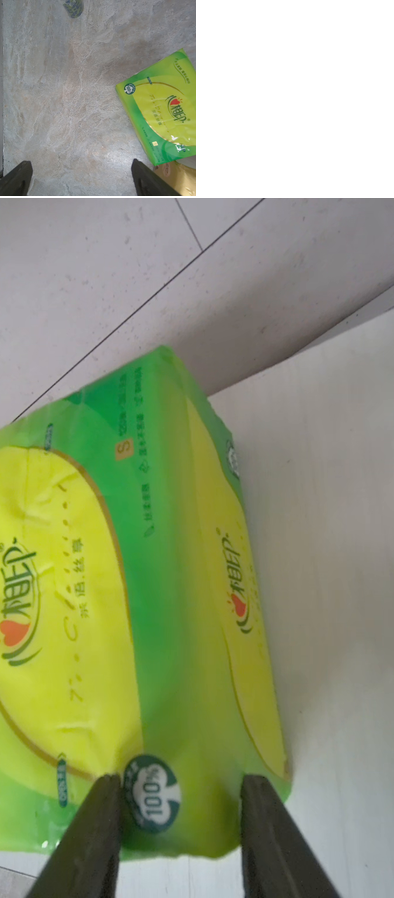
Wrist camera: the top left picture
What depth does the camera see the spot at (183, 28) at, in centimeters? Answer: 21.9 cm
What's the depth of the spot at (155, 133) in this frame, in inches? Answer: 6.6 in
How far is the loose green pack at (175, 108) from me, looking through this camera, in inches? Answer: 6.4 in
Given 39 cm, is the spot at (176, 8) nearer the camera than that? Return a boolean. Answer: true
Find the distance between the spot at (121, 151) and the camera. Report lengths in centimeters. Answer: 24.1 cm
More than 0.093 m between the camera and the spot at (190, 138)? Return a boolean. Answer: true
